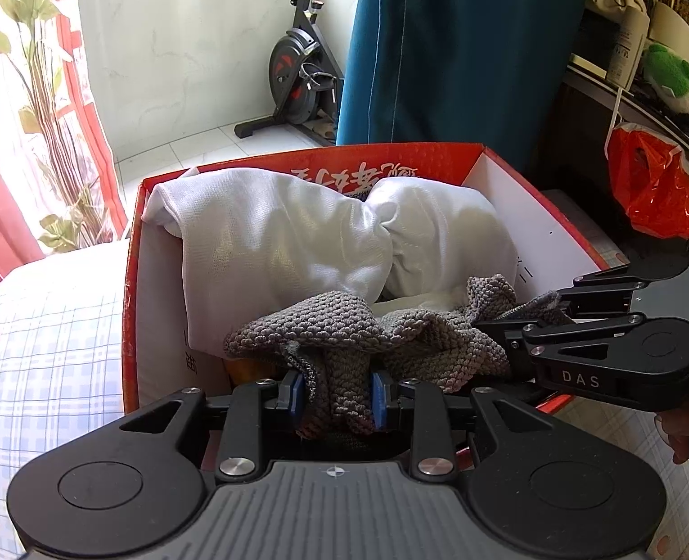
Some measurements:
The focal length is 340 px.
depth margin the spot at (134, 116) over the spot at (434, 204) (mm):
1137
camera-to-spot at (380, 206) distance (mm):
230
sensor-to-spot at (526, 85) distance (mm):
339
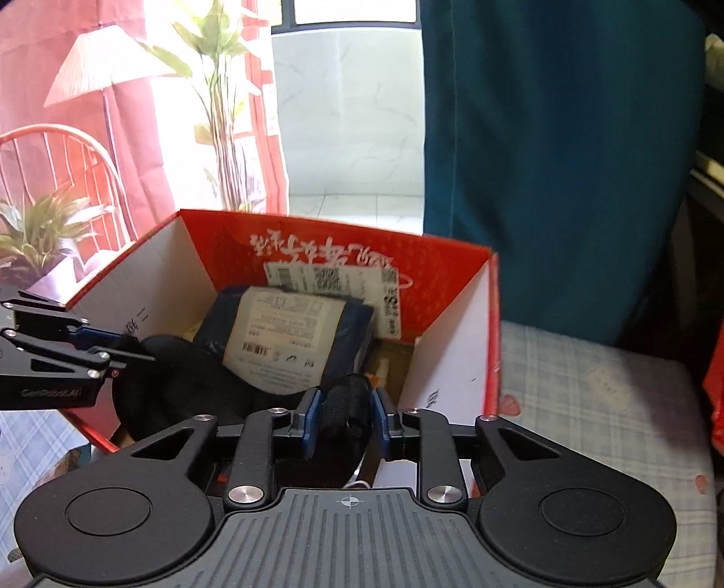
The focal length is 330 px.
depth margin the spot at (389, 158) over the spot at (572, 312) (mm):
1439
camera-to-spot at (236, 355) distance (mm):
273
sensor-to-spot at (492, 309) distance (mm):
193
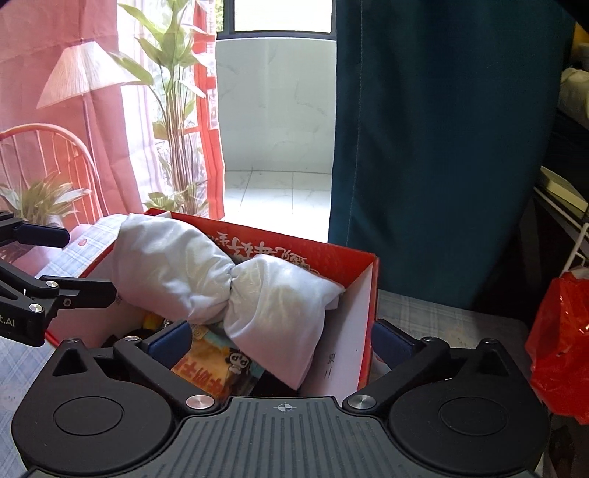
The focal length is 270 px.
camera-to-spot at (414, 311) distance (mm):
400
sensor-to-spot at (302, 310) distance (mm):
251
